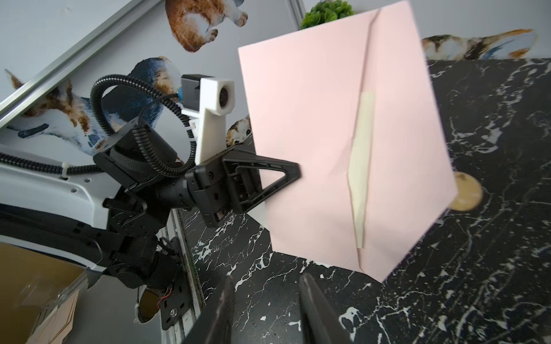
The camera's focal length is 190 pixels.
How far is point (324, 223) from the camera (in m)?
0.192
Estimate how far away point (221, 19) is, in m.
0.572
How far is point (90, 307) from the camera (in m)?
0.532
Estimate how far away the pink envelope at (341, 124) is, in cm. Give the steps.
Real size ~ 21.7 cm
Edges: (318, 25), (379, 281)
Apparent size = sqrt((379 - 318)**2 + (281 - 25)**2) = 263 px
Depth = focal length * real size / apparent size = 190 * 21.7 / 263 = 15.7 cm
